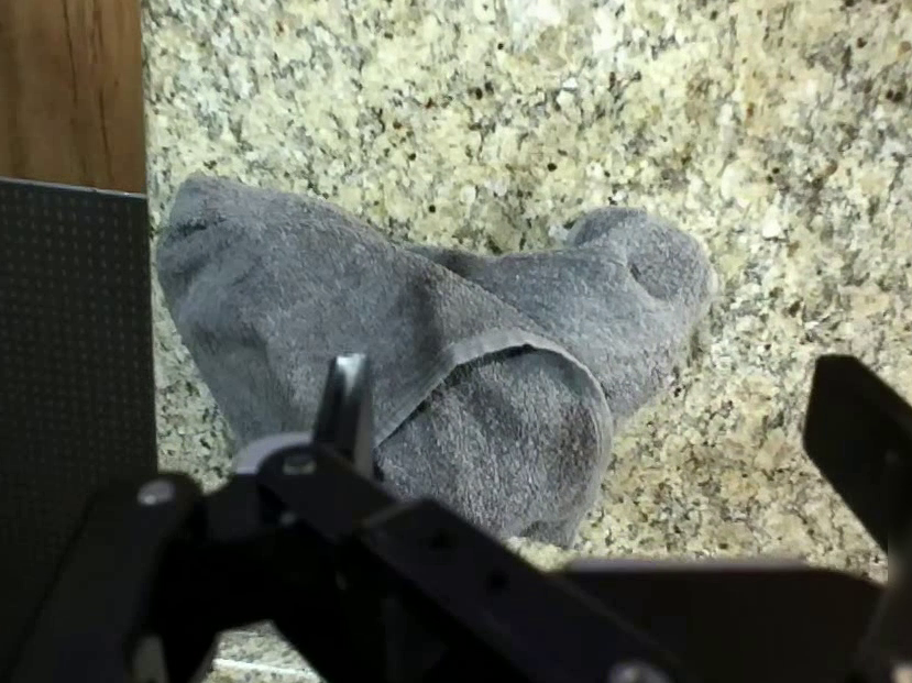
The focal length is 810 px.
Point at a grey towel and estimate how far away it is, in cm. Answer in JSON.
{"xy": [520, 344], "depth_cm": 33.7}
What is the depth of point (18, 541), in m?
1.718
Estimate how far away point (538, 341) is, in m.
0.340
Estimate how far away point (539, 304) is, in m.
0.368
